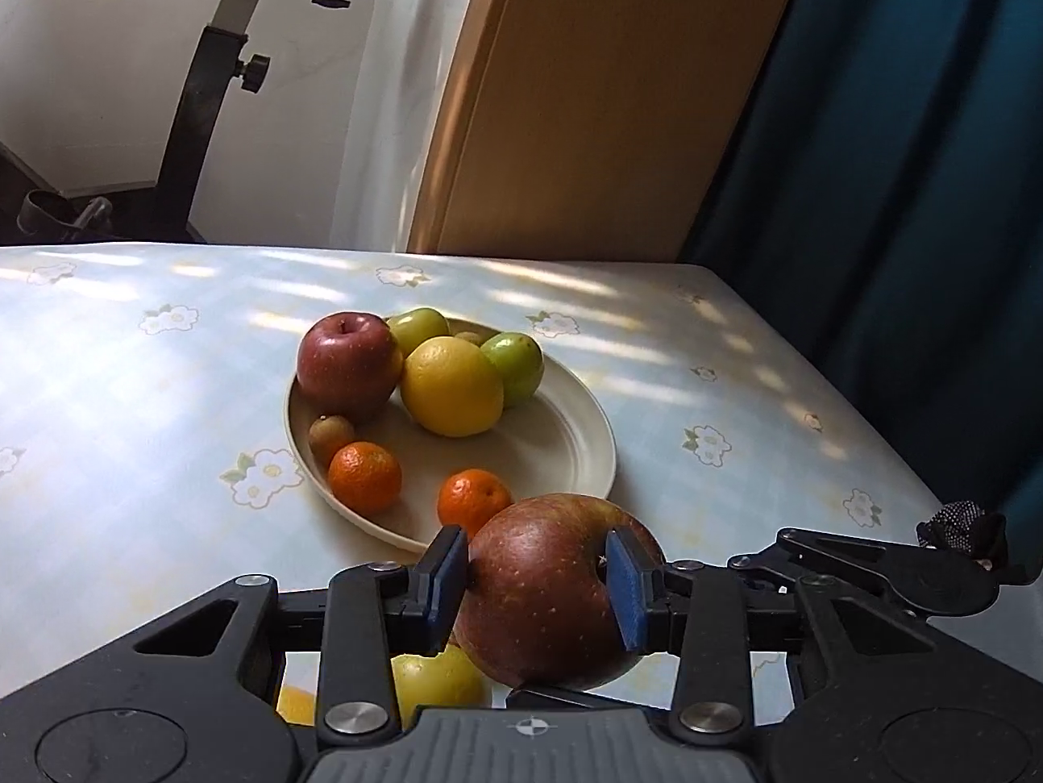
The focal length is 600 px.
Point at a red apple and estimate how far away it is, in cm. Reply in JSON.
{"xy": [348, 364], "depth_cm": 30.6}
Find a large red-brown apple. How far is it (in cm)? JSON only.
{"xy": [554, 602], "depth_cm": 14.4}
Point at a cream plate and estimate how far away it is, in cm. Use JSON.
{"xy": [586, 433], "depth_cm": 38.3}
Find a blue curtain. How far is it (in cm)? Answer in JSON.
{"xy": [989, 175], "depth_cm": 44.6}
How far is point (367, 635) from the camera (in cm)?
7.8
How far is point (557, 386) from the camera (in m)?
0.410
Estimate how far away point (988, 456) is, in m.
0.498
